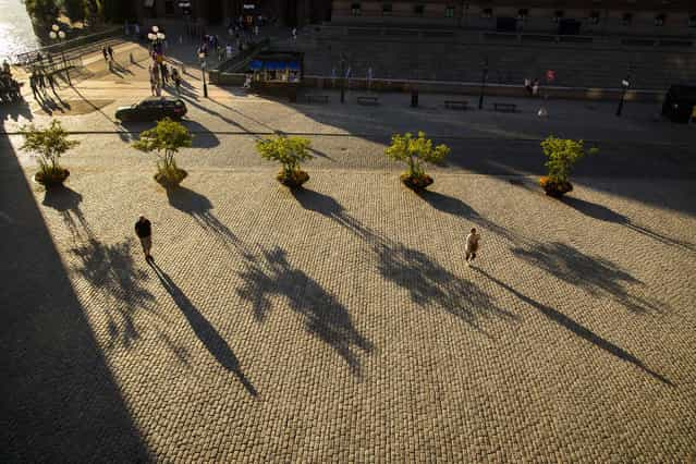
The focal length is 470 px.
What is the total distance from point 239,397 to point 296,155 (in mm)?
11346

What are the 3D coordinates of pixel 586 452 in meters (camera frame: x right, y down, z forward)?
(4.49, 4.15, 8.82)

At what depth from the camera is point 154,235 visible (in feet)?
50.7

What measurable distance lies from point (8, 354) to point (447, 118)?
24968 millimetres

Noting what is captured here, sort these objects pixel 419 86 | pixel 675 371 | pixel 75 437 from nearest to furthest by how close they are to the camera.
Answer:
pixel 75 437 → pixel 675 371 → pixel 419 86

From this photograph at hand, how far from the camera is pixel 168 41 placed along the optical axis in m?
51.2

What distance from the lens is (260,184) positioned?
19234 millimetres

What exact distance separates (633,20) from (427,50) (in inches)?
904

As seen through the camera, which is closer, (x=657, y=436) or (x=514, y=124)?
(x=657, y=436)

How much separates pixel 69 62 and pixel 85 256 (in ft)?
106

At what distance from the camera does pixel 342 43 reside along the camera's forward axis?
40.6m

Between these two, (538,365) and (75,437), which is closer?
(75,437)

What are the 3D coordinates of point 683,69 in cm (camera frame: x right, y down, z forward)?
(2697, -1309, 3769)

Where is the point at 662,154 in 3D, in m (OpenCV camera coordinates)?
(16.14, -3.99, 24.05)

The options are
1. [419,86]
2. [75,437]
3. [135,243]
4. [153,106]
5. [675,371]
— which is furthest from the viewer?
[419,86]

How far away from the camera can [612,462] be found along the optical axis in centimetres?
866

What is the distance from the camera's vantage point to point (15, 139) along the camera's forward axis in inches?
929

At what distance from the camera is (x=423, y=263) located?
1445cm

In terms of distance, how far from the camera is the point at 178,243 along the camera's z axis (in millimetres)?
15062

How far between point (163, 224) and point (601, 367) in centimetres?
1367

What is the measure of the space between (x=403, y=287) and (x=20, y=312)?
10039mm

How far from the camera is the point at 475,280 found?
13.7 meters

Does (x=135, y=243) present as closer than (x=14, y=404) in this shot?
No
